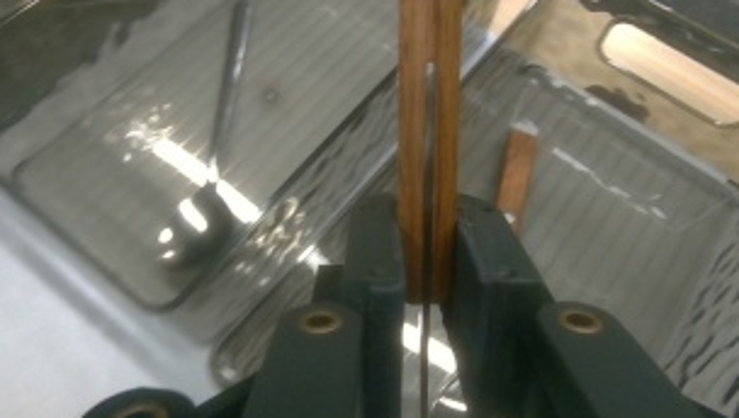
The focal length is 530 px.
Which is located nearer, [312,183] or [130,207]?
[312,183]

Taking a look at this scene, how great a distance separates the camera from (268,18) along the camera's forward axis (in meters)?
0.336

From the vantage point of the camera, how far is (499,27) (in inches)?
13.00

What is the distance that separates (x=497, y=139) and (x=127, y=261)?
0.211 meters

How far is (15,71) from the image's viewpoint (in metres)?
0.261

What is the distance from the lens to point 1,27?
24.7 cm

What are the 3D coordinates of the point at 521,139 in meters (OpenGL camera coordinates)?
(0.084, 0.038, -0.291)

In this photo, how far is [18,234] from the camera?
0.269 metres

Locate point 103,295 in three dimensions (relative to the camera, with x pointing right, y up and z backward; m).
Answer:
(-0.130, -0.042, -0.259)

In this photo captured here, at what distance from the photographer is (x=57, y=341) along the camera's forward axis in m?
0.249

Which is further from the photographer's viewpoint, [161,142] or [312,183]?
[161,142]

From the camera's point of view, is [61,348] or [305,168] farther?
[61,348]

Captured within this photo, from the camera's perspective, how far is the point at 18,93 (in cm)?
26.8

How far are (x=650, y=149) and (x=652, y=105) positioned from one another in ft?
0.086

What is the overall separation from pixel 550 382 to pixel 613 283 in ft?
0.773

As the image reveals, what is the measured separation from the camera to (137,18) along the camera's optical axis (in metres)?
0.305
